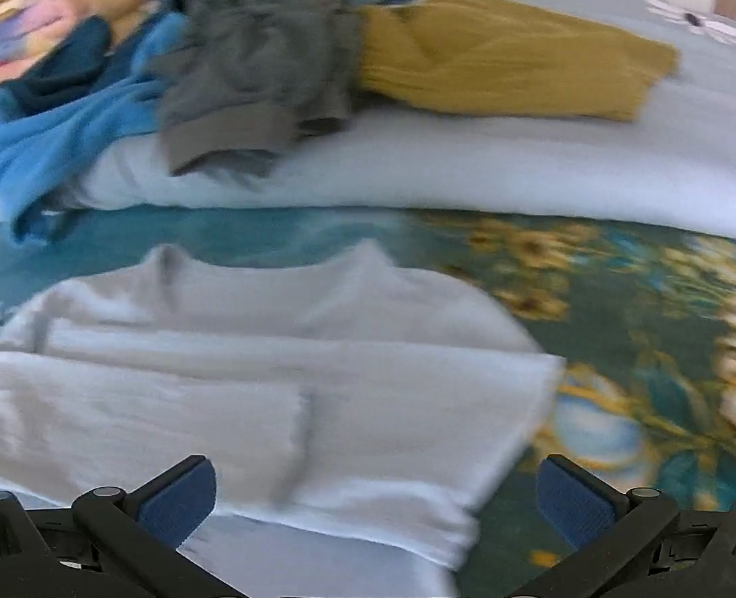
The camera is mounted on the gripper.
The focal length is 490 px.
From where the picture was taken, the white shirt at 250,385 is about 273 mm away.
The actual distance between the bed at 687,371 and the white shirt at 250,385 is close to 259 mm.
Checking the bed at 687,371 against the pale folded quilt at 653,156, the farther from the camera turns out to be the pale folded quilt.
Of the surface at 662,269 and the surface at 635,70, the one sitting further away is the surface at 635,70.
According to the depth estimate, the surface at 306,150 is 386 mm from the camera.
